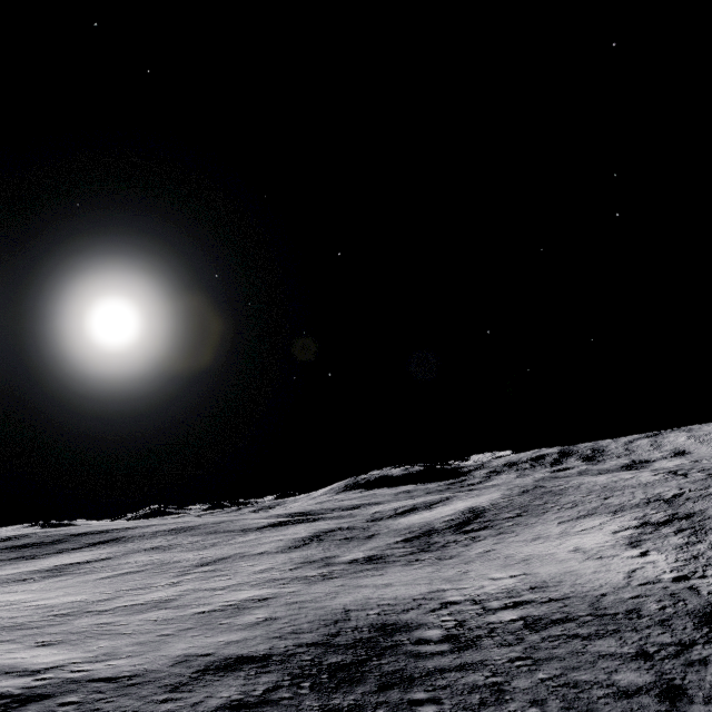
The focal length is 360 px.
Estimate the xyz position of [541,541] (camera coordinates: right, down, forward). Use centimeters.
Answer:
(1505, 1505, 2892)

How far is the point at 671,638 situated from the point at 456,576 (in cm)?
1126

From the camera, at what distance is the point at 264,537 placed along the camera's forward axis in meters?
46.9

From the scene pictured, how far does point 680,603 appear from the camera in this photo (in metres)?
14.4

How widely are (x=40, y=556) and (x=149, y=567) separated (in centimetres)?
3408

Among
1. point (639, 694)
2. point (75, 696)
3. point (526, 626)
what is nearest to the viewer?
point (639, 694)

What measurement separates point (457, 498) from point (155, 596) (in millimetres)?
52098

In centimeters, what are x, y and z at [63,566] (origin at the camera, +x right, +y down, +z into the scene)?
(-3435, 2480, 4188)

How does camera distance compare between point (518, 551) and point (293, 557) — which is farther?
point (293, 557)

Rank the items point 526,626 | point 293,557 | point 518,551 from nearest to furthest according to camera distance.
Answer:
point 526,626, point 518,551, point 293,557

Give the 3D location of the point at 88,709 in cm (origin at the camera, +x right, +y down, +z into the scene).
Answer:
(-718, 948, 955)

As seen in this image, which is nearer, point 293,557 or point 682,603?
point 682,603

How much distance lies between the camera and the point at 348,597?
18.8 metres

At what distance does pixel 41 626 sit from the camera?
1650 centimetres

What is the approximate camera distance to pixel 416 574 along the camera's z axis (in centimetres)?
2277

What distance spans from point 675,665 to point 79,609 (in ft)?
88.6

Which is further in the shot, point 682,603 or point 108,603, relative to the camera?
point 108,603

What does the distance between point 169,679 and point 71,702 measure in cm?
249

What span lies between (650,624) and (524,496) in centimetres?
4110

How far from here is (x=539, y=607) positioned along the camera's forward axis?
1545 centimetres

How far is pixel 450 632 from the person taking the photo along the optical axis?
13859 millimetres

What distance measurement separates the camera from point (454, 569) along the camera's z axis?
23516 millimetres

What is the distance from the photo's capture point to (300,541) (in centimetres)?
4100
